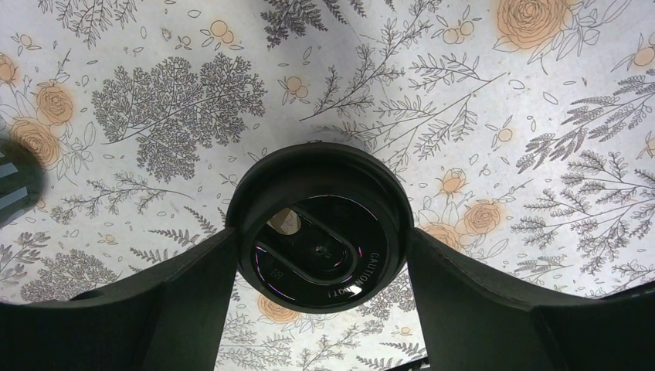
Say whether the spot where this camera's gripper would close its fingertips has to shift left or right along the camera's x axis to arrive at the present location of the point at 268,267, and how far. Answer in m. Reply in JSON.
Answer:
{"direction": "left", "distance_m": 0.025}

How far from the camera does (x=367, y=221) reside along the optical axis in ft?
0.459

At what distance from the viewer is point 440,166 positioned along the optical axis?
0.241 meters

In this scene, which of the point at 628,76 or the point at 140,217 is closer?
the point at 628,76

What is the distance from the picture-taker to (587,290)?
27.1cm

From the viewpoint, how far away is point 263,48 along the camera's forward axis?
22.0 cm

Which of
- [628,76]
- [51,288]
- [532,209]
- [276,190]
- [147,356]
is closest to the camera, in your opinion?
[147,356]

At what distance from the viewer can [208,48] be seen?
22.2cm

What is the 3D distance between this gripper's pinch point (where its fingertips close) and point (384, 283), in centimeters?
3.7

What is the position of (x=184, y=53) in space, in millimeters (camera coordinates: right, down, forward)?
(-98, -92, 225)

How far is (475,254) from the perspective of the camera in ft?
0.872

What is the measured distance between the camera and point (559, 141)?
22.7cm

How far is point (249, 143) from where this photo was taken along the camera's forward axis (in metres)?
0.245

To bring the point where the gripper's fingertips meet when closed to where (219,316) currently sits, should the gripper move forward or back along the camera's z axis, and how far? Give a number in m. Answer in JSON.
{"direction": "back", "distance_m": 0.027}

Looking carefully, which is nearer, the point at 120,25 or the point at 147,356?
the point at 147,356

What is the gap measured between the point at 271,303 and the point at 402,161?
0.568 feet

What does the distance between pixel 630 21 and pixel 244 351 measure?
393 millimetres

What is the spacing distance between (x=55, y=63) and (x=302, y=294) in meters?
0.242

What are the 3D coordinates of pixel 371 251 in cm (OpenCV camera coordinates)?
(1.8, 2.7, 14.6)

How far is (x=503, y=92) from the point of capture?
218mm

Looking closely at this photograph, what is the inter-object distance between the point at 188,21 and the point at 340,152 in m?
0.156

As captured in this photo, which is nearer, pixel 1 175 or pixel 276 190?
pixel 276 190

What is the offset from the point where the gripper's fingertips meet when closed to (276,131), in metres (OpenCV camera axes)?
(-0.036, -0.061, 0.091)

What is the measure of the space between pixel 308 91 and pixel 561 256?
234mm

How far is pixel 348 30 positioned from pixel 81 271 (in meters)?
0.315

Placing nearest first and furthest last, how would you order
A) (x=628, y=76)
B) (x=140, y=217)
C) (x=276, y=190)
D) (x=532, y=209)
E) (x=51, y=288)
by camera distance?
(x=276, y=190), (x=628, y=76), (x=532, y=209), (x=140, y=217), (x=51, y=288)

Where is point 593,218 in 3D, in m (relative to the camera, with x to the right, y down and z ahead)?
(0.198, 0.022, 0.246)
